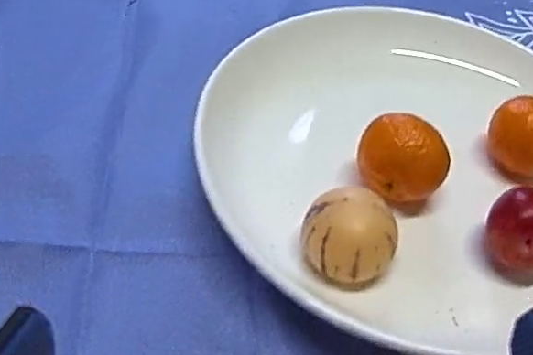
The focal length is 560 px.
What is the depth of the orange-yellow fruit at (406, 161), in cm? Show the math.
True span ≈ 4.5 cm
Edge pixels: (364, 131), (440, 185)
Span in pixels = √((440 − 364)² + (185 − 131)²) = 93 px
Distance from the camera = focal length × true span ÷ span in pixels = 560 × 4.5 ÷ 93 = 27.1 cm
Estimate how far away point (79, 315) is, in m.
0.223
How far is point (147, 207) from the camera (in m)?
0.270
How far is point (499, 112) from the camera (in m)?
0.296
